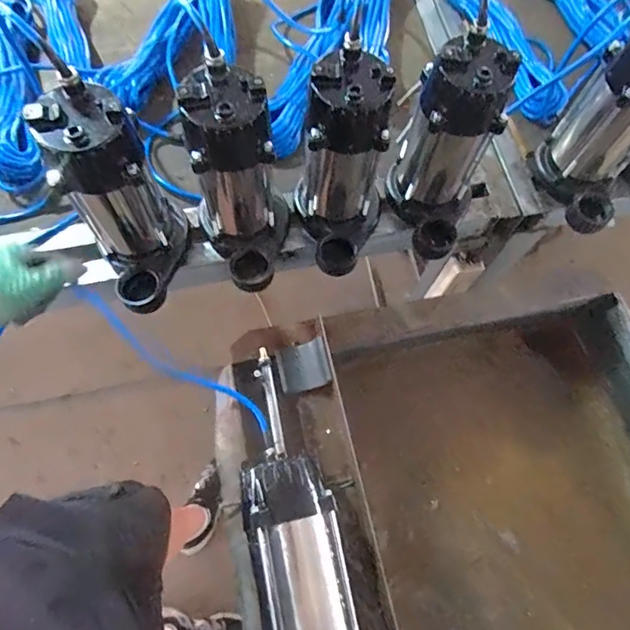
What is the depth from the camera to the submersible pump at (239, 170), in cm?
56.9
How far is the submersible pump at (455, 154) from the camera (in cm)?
58.9
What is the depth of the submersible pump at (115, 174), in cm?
55.1
